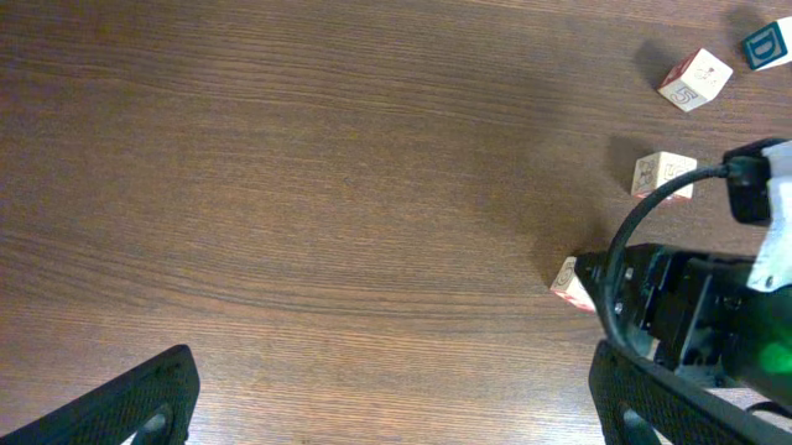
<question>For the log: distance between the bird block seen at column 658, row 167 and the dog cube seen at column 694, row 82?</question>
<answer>Around 7.5 cm.</answer>
